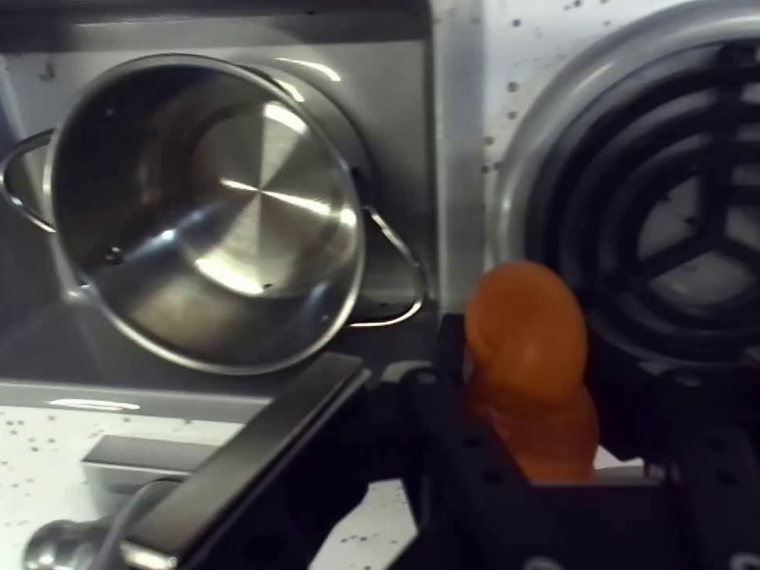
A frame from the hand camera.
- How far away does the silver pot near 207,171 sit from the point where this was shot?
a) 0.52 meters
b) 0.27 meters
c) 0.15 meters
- b
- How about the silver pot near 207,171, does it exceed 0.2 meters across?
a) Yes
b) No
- b
